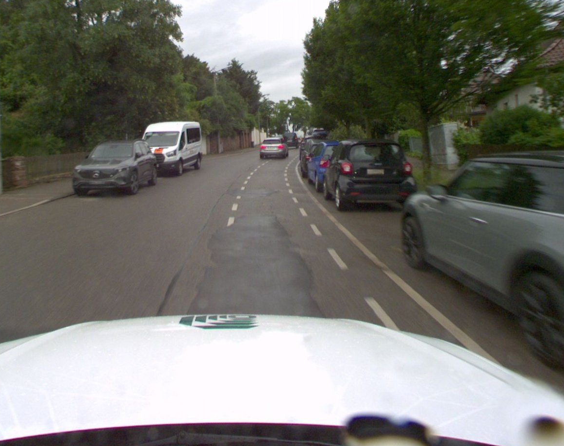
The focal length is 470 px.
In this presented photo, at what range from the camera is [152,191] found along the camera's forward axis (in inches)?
575

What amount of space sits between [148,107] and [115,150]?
41.8 feet

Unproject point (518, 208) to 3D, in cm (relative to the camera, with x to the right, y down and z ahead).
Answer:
(179, -15, 404)

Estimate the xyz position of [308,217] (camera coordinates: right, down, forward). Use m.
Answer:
(0.45, -0.15, 9.72)

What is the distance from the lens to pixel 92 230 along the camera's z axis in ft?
27.1

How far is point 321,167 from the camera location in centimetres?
1384

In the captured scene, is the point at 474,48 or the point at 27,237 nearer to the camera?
the point at 27,237

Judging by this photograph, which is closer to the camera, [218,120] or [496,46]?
[496,46]

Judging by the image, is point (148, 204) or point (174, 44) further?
point (174, 44)

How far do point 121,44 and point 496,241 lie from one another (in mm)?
23493

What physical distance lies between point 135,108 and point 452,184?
22.5m

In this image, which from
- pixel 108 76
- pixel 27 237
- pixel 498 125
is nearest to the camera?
pixel 27 237

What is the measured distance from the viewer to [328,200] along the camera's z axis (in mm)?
12188

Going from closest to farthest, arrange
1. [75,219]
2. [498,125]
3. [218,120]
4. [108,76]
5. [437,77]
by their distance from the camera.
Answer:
[75,219] → [437,77] → [498,125] → [108,76] → [218,120]

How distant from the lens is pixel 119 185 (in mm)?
13127

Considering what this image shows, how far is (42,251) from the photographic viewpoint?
21.7 ft

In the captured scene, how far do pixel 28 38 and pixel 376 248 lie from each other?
21102 millimetres

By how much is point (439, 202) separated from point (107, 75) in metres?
20.9

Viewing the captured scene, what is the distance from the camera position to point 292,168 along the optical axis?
2375 cm

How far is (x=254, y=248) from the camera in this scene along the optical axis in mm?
6893

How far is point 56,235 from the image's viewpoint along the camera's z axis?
25.0ft

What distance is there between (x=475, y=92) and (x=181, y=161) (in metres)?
12.1

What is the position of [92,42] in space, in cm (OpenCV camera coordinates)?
(-927, -856, 2083)
